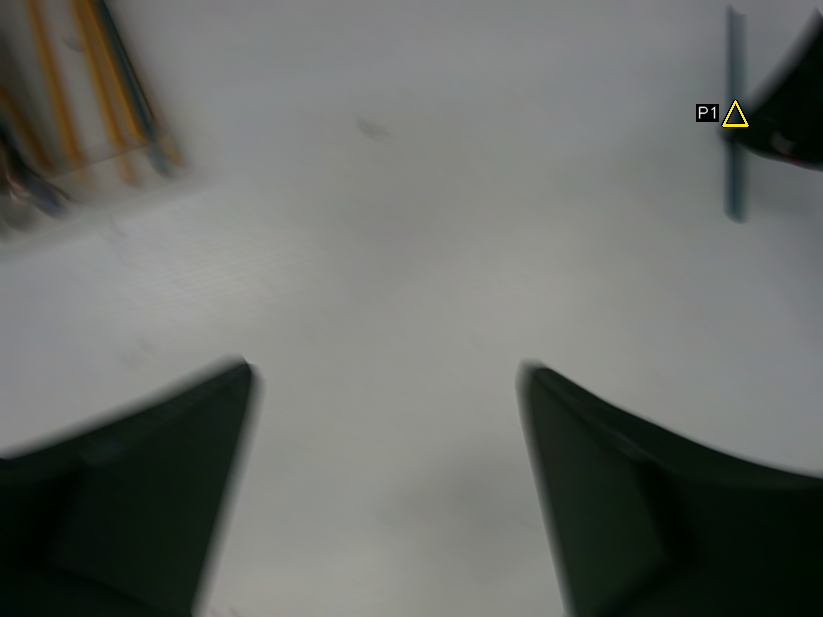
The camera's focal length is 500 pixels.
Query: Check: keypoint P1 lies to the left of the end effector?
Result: No.
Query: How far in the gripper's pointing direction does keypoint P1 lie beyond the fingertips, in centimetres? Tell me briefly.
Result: 31.9 cm in the pointing direction.
